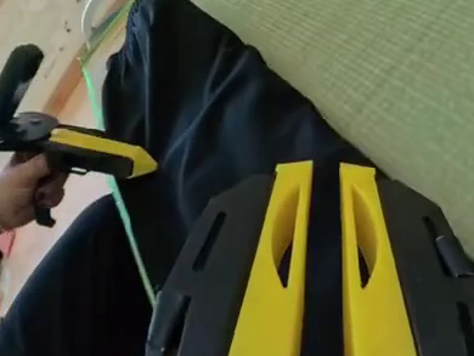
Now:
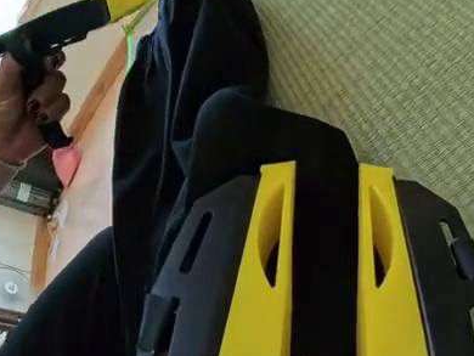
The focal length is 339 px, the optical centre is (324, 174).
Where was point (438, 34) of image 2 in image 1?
[324, 8]
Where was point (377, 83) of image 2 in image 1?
[292, 41]
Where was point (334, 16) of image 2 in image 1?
[260, 14]
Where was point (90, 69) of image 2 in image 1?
hidden
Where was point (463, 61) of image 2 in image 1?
[340, 17]
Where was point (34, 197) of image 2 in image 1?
out of view
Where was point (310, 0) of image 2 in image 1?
[242, 9]
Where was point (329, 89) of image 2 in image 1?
[263, 53]
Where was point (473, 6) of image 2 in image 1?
out of view
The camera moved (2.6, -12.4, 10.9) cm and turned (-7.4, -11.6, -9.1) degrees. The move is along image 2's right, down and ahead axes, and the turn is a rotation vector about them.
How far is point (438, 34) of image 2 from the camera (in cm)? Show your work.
In image 1: (324, 8)
Lens distortion: too large to triangulate
Depth: about 19.9 cm
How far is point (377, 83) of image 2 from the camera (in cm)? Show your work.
In image 1: (292, 41)
Lens distortion: too large to triangulate
Depth: about 21.6 cm
